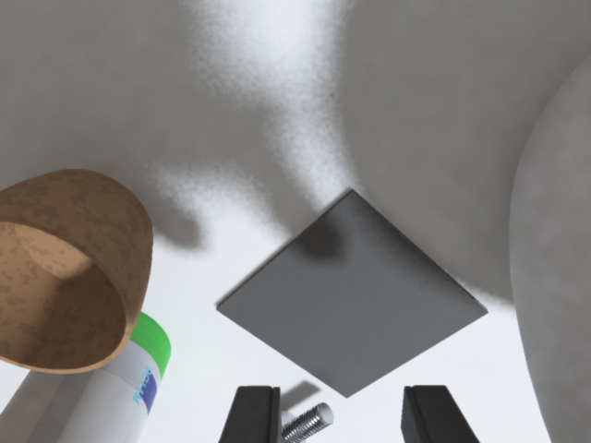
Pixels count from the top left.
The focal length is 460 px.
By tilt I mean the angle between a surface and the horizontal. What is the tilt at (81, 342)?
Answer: About 84°.
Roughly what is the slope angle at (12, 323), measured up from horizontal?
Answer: About 84°.
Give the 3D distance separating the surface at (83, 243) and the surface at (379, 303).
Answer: About 0.106 m.
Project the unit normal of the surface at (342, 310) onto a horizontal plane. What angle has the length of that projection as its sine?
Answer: About 0°.
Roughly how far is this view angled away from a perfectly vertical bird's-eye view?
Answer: About 32°.
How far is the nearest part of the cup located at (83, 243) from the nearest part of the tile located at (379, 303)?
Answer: About 0.031 m.
